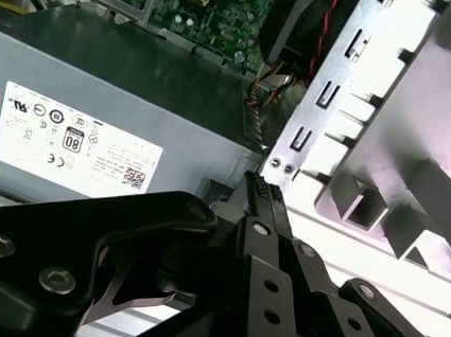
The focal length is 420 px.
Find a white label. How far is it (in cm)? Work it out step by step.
Position in the image: (48, 139)
Opposite edges: (0, 119), (149, 180)
Apparent size = sqrt((149 - 0)**2 + (180 - 119)**2) = 161 px
Real size ~ 7.7 cm
Depth = focal length * real size / apparent size = 420 * 7.7 / 161 = 20.1 cm
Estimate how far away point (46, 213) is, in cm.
8.9
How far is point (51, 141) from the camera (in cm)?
20.7
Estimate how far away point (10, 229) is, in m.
0.081
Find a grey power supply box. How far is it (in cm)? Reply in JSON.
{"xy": [88, 107], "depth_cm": 19.7}
